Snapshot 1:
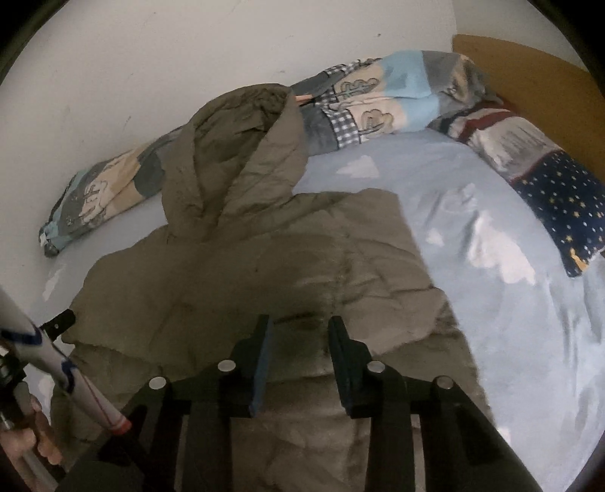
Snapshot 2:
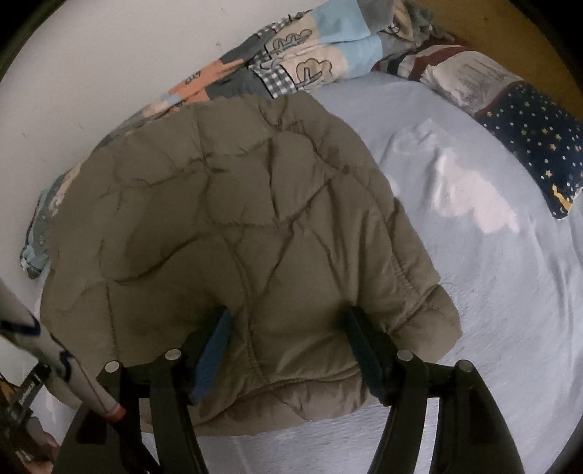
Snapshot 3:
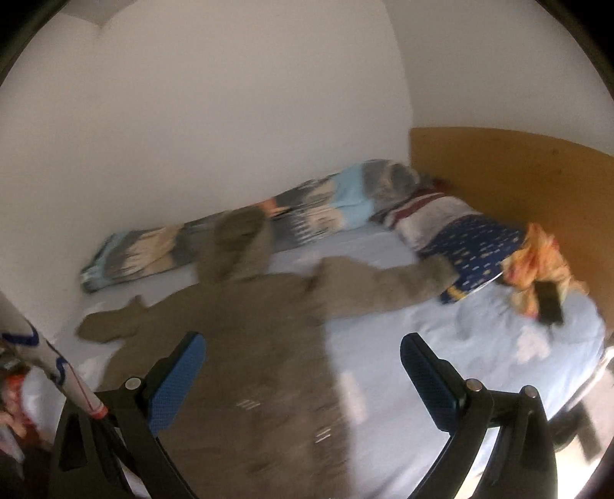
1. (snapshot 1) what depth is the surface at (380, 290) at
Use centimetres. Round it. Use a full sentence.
The depth of the surface at (380, 290) is 18 centimeters.
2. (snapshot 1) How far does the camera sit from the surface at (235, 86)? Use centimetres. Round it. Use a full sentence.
The camera's distance to the surface at (235, 86) comes out to 74 centimeters.
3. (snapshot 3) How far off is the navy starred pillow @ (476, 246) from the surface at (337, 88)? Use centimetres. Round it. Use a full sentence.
The distance separating the surface at (337, 88) and the navy starred pillow @ (476, 246) is roughly 110 centimeters.
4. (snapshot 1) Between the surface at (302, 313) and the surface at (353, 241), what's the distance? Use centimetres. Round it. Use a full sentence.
The Euclidean distance from the surface at (302, 313) to the surface at (353, 241) measures 9 centimeters.
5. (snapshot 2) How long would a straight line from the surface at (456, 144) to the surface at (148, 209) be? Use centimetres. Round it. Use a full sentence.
Measured in 3D, the distance from the surface at (456, 144) to the surface at (148, 209) is 39 centimeters.
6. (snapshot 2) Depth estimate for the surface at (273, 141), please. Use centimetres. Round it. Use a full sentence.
From where the picture was taken, the surface at (273, 141) is about 18 centimeters away.
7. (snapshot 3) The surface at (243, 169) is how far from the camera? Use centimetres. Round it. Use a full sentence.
The camera sees the surface at (243, 169) at a depth of 122 centimeters.
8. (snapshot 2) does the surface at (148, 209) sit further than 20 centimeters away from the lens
No.
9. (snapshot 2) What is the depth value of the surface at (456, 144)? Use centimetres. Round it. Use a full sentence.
The camera sees the surface at (456, 144) at a depth of 23 centimeters.
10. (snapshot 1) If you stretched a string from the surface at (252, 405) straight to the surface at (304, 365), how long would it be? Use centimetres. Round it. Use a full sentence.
The distance from the surface at (252, 405) to the surface at (304, 365) is 10 centimeters.
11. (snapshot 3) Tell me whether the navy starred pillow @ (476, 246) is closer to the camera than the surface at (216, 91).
Yes.
